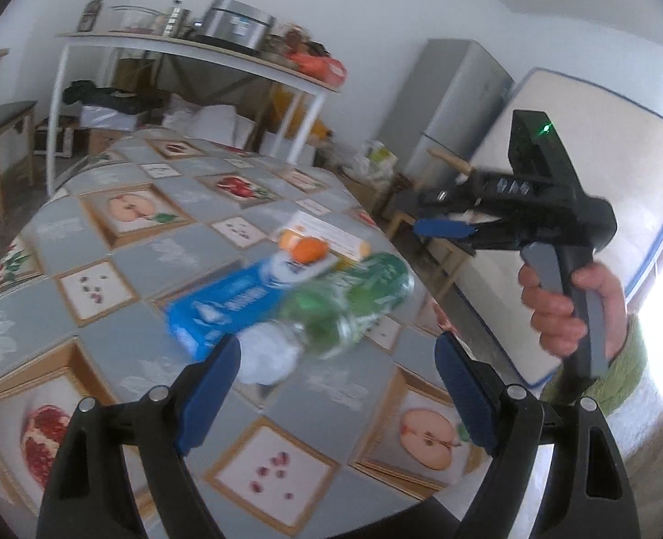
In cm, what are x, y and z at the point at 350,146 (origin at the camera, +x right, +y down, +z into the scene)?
(16.7, -108.8, 233.1)

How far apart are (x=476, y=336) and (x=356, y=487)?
1497 mm

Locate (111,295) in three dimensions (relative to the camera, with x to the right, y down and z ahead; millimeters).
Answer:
(-190, 24, 187)

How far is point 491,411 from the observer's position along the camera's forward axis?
0.067m

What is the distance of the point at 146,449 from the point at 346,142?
2535 mm

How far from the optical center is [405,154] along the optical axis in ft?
6.369

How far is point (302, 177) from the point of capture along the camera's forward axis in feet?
2.198

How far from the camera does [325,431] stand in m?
0.188

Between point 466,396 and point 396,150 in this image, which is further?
point 396,150

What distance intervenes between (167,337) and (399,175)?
1.756 meters

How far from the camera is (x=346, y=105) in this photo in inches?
81.58

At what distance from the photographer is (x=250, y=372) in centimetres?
16.6

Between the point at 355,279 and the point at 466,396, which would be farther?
the point at 355,279

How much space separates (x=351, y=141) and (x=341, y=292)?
238.2 cm

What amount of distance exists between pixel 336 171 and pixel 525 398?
1.772 metres

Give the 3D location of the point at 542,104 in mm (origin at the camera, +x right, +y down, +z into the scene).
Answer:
(1500, -1168, 1311)

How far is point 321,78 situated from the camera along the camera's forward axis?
3.255 feet

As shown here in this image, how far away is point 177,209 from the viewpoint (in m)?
0.330

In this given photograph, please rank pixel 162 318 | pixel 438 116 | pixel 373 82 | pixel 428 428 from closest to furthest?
1. pixel 162 318
2. pixel 428 428
3. pixel 438 116
4. pixel 373 82

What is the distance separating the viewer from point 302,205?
519 mm

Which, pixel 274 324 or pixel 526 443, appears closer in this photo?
pixel 526 443

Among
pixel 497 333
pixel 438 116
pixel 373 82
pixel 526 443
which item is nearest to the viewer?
pixel 526 443

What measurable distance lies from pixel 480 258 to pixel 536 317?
166.9 cm
